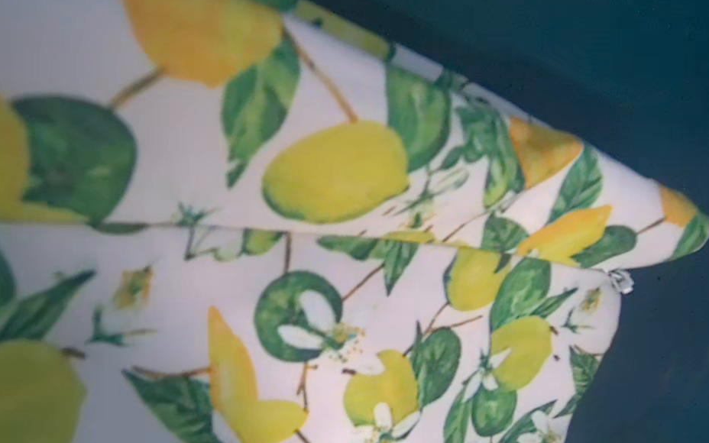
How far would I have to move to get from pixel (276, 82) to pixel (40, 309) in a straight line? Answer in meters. Looks like 0.046 meters.
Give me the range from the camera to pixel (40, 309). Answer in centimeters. Roughly 6.8 centimeters.
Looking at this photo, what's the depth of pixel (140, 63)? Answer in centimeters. Estimated at 6.3 centimeters.
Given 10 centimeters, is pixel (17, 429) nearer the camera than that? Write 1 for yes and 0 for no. 1
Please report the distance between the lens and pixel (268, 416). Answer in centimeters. 10.0 centimeters.
